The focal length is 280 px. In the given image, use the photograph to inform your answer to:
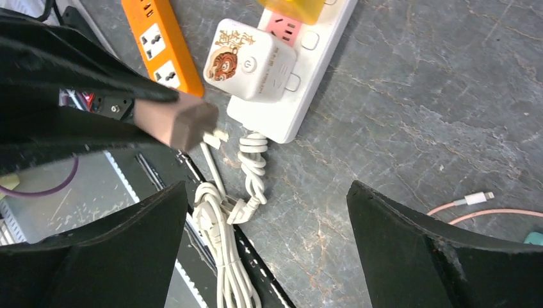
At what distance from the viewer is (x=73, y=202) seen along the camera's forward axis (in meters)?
0.494

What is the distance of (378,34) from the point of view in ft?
0.858

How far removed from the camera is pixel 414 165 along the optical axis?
26.2cm

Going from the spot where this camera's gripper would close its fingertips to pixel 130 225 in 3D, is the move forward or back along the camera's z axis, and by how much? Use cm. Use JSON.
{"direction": "back", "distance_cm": 6.2}

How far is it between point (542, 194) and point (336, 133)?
175mm

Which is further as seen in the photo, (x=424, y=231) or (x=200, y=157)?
(x=200, y=157)

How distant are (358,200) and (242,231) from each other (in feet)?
0.824

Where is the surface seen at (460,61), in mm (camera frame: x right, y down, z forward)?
(165, -81, 238)

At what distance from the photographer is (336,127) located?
28.9 centimetres

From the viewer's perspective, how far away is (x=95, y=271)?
0.069 meters

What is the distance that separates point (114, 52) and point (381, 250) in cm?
45.4

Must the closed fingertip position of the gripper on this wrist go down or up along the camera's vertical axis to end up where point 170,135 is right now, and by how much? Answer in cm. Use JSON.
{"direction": "up", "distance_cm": 3.0}

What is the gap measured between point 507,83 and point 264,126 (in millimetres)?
213

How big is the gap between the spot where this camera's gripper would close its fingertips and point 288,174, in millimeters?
170

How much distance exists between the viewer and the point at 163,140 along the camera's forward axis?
0.609 feet

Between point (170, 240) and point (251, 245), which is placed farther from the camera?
point (251, 245)

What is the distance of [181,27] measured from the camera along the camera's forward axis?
354mm

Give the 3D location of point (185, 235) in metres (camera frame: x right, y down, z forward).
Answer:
(-0.120, 0.113, 0.390)

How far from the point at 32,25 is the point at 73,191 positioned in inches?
16.97

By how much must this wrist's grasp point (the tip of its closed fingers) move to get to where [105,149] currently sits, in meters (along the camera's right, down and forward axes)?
(-0.100, -0.020, 0.020)

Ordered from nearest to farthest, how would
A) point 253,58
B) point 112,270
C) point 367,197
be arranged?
point 112,270 → point 367,197 → point 253,58

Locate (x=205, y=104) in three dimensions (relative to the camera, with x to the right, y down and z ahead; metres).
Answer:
(-0.045, -0.035, 0.193)

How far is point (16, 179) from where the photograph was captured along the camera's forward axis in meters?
0.562

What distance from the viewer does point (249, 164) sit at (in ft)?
0.992

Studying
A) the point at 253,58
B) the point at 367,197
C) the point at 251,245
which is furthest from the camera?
the point at 251,245

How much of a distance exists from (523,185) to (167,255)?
0.280m

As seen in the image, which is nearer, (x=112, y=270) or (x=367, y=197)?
(x=112, y=270)
